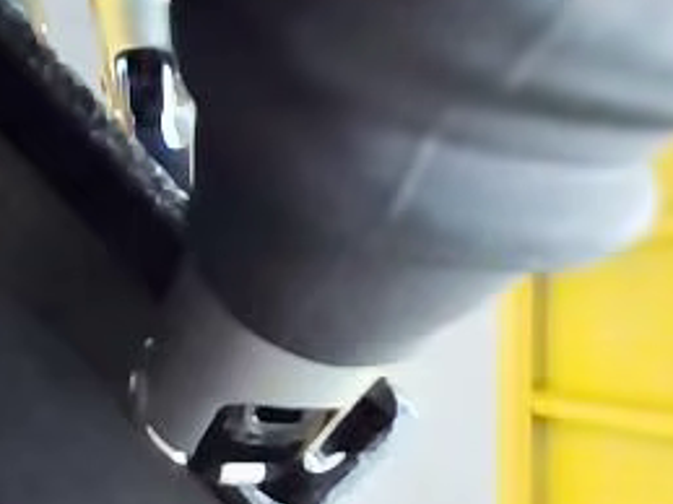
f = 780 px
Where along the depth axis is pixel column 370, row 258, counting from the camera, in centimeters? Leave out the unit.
7.2
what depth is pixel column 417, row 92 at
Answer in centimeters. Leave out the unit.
6.1
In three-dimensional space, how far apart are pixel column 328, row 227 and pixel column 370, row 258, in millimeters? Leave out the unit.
5
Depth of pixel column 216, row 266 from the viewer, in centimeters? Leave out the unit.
8.3
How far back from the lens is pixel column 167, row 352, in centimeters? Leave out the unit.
9.8
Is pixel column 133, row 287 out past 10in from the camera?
No.
